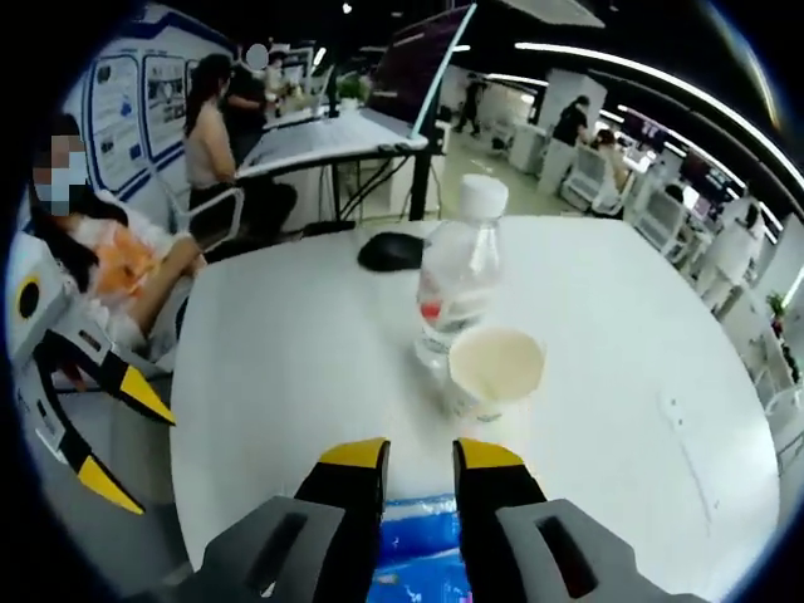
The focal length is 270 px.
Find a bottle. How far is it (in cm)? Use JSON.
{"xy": [461, 270], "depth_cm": 16.7}
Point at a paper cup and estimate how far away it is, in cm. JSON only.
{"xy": [495, 364], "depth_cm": 18.7}
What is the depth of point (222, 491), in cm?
14.5
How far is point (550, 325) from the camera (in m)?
0.312
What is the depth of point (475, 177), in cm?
14.6
